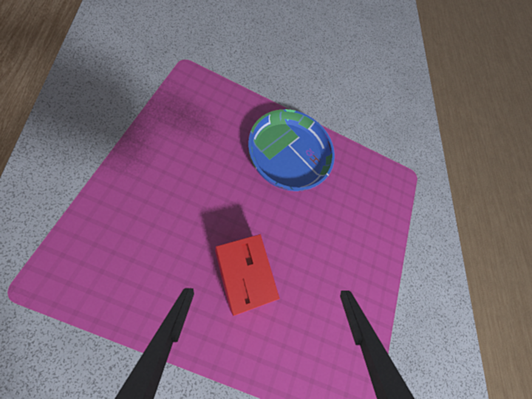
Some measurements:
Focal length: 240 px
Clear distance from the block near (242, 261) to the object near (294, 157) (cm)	6.3
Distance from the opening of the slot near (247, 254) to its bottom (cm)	0.6
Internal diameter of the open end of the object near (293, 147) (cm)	10.4
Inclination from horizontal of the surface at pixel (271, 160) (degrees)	0
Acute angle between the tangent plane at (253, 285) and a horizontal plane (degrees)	0
